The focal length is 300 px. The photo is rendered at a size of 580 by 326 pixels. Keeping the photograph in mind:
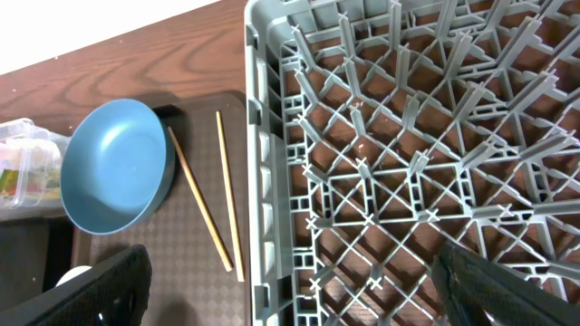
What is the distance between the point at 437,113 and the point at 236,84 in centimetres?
27.9

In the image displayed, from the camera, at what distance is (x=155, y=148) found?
0.46 m

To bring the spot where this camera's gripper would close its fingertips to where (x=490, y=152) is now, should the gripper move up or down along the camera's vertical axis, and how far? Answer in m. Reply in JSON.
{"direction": "up", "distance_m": 0.042}

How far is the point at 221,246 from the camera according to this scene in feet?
1.29

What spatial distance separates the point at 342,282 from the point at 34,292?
20.09 inches

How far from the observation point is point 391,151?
0.33m

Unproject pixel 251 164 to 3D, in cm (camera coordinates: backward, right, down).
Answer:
(-29.9, -3.6, 0.3)

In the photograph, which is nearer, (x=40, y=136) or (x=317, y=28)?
(x=317, y=28)

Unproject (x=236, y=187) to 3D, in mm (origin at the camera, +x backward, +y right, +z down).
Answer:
(-408, -71, 36)

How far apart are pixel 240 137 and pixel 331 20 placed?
7.87 inches

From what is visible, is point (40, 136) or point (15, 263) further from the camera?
point (15, 263)

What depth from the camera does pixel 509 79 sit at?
0.32 metres

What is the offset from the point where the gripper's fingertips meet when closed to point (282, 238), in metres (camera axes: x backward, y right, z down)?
(-0.239, -0.005, 0.052)

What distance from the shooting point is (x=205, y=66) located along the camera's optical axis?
475 millimetres

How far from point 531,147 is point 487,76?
0.10m

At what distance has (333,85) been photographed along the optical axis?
0.39 m

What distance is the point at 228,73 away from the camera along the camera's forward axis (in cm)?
45.7

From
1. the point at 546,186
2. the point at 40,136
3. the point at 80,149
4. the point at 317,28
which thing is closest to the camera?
the point at 546,186

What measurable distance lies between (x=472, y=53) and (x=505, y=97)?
62 mm

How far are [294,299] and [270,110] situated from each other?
0.22 meters

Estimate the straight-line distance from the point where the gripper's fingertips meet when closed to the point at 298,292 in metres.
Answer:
0.28

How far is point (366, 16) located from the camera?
15.01 inches

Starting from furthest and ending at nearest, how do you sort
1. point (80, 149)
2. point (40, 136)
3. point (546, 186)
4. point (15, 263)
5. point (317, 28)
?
point (15, 263) → point (80, 149) → point (40, 136) → point (317, 28) → point (546, 186)

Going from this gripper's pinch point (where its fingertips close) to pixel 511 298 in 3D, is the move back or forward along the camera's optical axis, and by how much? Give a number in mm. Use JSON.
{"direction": "back", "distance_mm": 29}

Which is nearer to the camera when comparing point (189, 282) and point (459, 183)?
point (459, 183)

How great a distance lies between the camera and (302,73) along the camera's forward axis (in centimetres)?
31.0

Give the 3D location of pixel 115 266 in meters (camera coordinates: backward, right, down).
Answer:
(-0.079, -0.046, 0.028)
